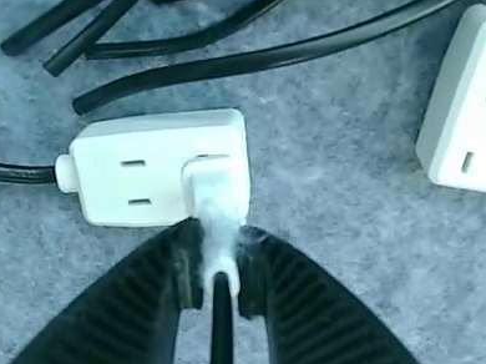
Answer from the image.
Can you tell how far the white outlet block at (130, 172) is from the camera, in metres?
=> 0.160 m
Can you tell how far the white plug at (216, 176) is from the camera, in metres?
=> 0.151 m
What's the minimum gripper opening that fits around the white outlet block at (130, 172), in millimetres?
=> 33 mm
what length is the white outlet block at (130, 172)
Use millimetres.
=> 58 mm
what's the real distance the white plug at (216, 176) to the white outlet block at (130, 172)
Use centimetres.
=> 2.7 cm
